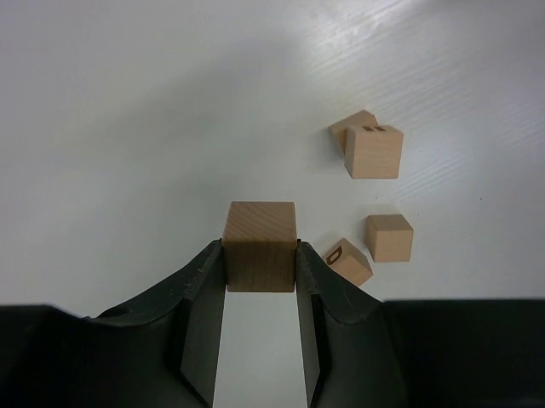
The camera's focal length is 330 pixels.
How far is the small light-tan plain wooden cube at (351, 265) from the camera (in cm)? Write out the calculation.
Physical span ~ 4.0 cm
Opposite edges: (333, 247), (366, 280)
Span in pixels = sqrt((366 - 333)**2 + (280 - 247)**2) = 47 px
Distance from the camera = focal length * physical span / span in pixels = 330 * 4.0 / 47 = 28.1 cm
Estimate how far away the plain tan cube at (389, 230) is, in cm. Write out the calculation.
Physical span ~ 3.9 cm
Opposite edges: (389, 214), (389, 261)
Span in pixels = 261 - 214 = 47 px
Distance from the camera = focal length * physical span / span in pixels = 330 * 3.9 / 47 = 27.4 cm
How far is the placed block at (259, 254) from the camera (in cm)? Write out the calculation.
Physical span ~ 3.9 cm
Opposite edges: (259, 202), (259, 291)
Span in pixels = 291 - 202 = 89 px
Distance from the camera = focal length * physical span / span in pixels = 330 * 3.9 / 89 = 14.5 cm
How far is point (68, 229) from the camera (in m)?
0.302
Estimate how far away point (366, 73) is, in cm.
24.1
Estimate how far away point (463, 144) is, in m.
0.259
